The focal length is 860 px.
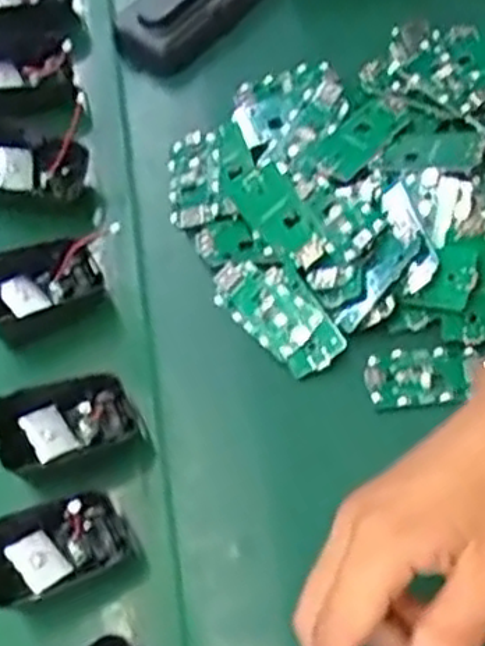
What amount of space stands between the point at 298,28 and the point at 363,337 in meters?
0.255

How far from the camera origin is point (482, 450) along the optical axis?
0.309 metres

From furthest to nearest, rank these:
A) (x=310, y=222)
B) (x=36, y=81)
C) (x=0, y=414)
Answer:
1. (x=36, y=81)
2. (x=310, y=222)
3. (x=0, y=414)

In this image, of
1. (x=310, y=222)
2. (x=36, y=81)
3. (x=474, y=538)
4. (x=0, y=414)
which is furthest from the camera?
(x=36, y=81)

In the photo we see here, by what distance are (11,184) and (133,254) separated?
3.35 inches

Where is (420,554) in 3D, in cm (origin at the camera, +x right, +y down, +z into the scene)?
(6.3, 8.2, 29.8)

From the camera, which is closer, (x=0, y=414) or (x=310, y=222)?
(x=0, y=414)

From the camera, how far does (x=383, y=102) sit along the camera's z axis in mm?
524

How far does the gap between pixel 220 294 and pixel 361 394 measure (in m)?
0.097

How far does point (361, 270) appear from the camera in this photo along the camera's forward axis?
1.517 feet

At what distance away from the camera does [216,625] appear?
1.297ft

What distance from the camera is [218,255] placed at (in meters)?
0.490

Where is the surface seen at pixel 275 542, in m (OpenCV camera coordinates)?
(0.016, 0.108, 0.417)

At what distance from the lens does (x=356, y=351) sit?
0.456 m

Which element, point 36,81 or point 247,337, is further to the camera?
point 36,81

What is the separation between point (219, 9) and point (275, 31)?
4.5cm

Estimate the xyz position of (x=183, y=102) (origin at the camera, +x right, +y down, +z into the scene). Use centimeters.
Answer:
(-3.7, -13.7, 57.6)

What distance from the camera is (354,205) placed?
0.478m

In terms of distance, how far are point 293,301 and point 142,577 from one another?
0.544ft

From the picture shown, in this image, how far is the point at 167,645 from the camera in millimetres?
416

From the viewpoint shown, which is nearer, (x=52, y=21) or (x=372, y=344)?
(x=372, y=344)

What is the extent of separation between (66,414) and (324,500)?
5.68 inches

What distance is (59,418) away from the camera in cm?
45.0
